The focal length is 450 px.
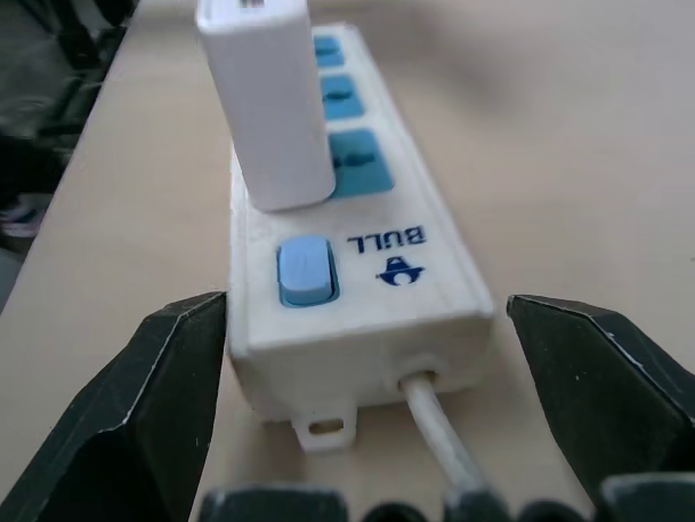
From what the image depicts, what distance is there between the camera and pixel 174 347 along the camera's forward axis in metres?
0.070

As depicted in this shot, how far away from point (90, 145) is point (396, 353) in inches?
7.29

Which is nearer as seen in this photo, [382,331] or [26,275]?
[382,331]

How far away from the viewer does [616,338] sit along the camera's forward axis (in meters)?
0.072

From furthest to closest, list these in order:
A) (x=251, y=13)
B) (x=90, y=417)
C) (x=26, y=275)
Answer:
(x=26, y=275), (x=251, y=13), (x=90, y=417)

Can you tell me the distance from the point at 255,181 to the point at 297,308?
36 mm

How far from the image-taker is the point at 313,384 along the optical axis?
99mm

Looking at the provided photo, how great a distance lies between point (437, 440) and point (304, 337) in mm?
33

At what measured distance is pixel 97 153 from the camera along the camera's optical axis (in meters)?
0.201

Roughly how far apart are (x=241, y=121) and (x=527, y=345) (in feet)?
0.269

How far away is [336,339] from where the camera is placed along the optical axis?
9.3 centimetres

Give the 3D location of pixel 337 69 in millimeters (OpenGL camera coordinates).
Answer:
(-4, 77, -181)

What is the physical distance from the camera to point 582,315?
7.9cm

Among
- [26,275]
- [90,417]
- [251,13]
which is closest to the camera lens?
[90,417]

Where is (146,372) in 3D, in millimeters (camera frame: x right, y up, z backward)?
(-29, -16, -64)

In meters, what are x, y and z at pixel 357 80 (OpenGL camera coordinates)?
(0.004, 0.068, -0.171)

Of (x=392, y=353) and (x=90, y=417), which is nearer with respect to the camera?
(x=90, y=417)

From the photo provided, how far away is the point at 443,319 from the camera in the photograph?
0.303 ft

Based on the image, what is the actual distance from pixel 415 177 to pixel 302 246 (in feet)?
0.140

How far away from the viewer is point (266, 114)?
0.103 metres

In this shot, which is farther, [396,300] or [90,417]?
[396,300]

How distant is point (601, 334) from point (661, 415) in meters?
0.015

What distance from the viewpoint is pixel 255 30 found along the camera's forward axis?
0.292ft
